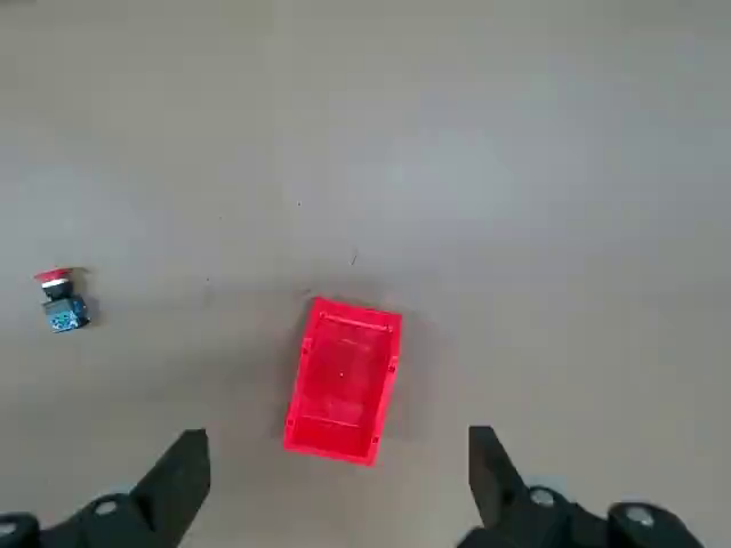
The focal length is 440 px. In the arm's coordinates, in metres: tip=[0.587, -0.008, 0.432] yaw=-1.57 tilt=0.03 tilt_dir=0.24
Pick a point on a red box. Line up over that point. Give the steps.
Red box: at (351, 343)
Going straight down, the gripper lands at: (364, 289)
Gap right in the picture ≈ -0.017 m
Gap up in the picture ≈ -0.067 m
Picture right, in the arm's axes = (cos(yaw), sin(yaw)) = (cos(-1.57), sin(-1.57)) = (0.001, -1.000)
Picture up, in the arm's axes = (-sin(yaw), cos(yaw)) = (1.000, 0.001)
Move = gap right × picture right + gap up × picture up = -0.017 × (0.001, -1.000) + (-0.067) × (1.000, 0.001) = (-0.067, 0.017) m
Goal = tip + move = (0.587, -0.008) + (-0.067, 0.017) = (0.520, 0.009) m
Distance to move = √((-0.067)² + 0.017²) = 0.069 m
Lined up to begin with (within 0.02 m)? 0.069 ≥ 0.02, so no
